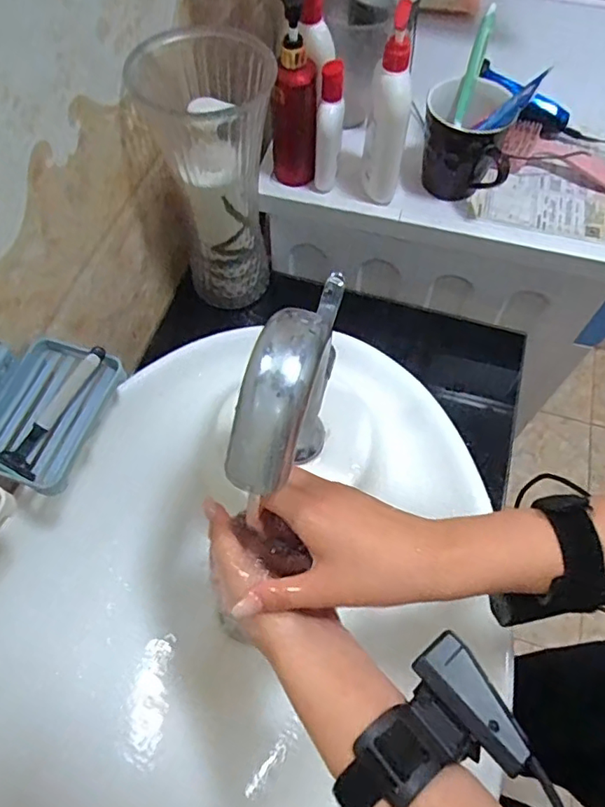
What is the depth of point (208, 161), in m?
0.570
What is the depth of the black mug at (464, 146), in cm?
64.8
